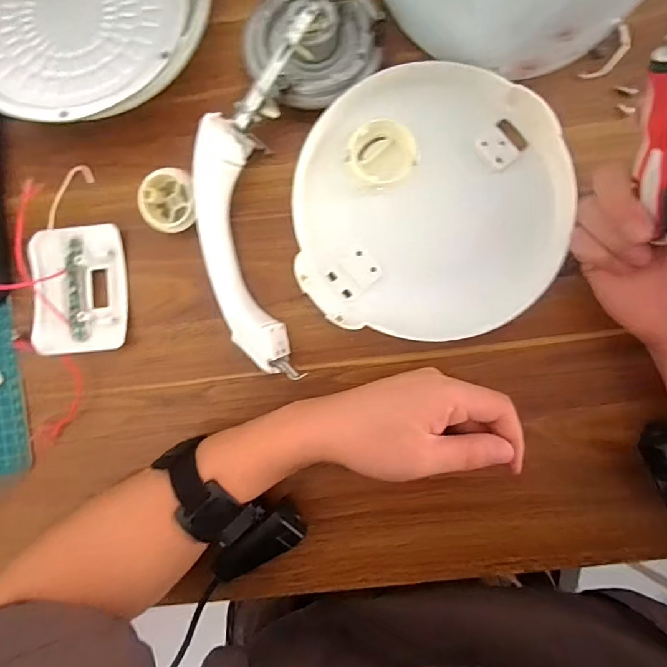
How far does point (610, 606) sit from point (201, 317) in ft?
1.152

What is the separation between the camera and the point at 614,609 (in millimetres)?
297

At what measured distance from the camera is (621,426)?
1.171ft

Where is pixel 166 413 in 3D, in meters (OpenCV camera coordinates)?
(-0.137, 0.065, 0.374)

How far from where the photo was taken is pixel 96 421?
0.371 m

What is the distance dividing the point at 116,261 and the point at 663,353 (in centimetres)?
41.6

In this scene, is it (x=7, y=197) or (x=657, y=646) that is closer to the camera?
(x=657, y=646)

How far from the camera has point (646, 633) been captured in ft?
0.864

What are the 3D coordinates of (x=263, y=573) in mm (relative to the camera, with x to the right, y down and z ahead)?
(-57, 189, 367)

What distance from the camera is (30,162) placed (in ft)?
1.208

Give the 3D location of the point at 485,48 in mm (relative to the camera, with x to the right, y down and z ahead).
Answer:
(111, -210, 339)

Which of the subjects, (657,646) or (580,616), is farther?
(580,616)

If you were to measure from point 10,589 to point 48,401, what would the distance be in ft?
0.454

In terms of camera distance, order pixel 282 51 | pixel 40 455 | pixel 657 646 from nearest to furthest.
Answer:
pixel 657 646, pixel 282 51, pixel 40 455

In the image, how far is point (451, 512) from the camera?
369 millimetres

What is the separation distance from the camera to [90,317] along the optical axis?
0.364 metres

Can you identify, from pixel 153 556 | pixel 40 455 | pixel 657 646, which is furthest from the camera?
pixel 40 455

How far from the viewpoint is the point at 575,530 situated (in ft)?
1.190

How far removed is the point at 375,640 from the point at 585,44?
47.5 centimetres

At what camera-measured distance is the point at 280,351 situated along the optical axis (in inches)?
13.61

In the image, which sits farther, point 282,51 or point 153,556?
point 282,51

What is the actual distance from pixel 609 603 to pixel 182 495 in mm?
288

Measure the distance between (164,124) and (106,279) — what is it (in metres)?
0.140
